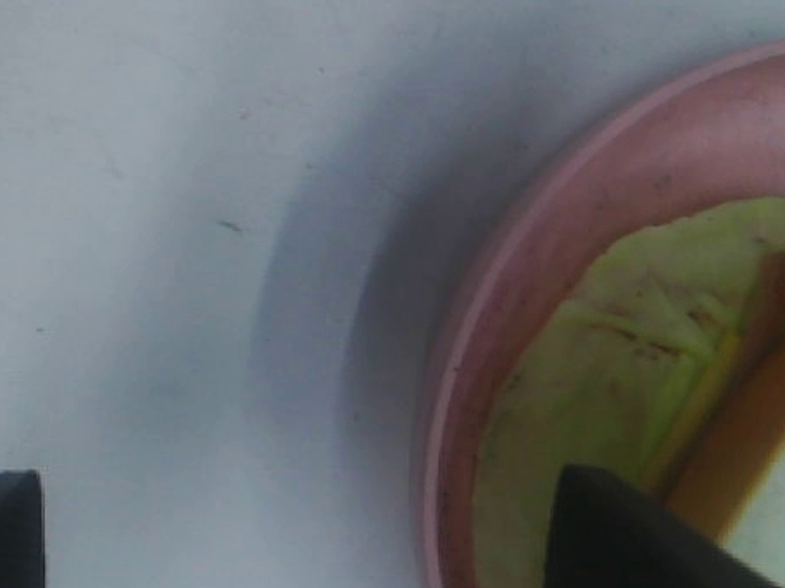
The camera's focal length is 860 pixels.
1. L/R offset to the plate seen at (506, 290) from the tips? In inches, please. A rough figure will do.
2 to the right
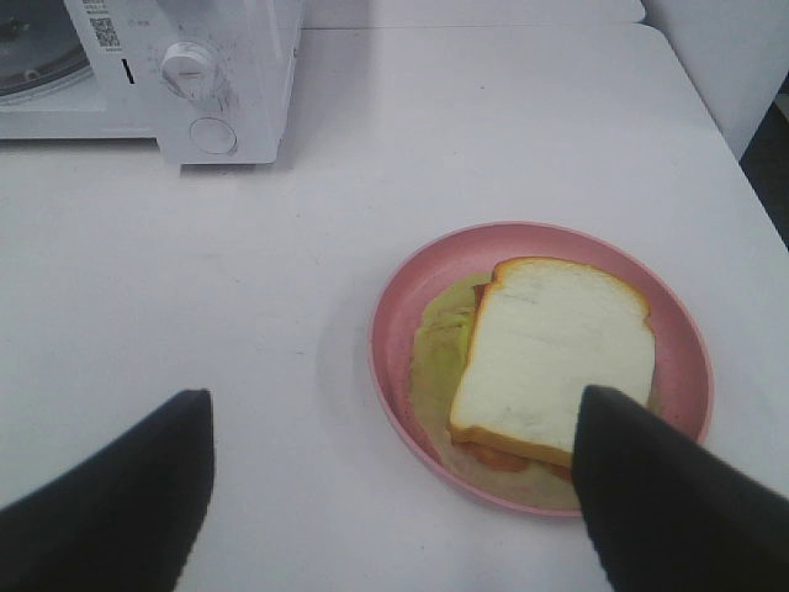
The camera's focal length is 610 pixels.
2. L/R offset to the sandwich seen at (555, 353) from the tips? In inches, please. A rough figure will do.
4 to the right
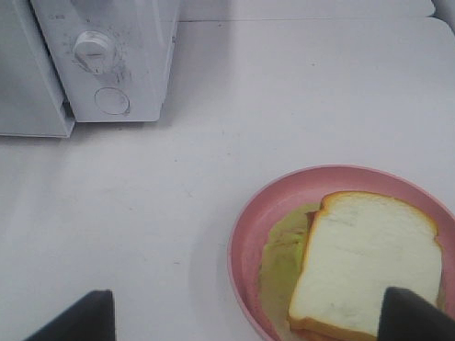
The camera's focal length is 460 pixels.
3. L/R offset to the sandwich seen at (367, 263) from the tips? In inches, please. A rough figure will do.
4 to the right
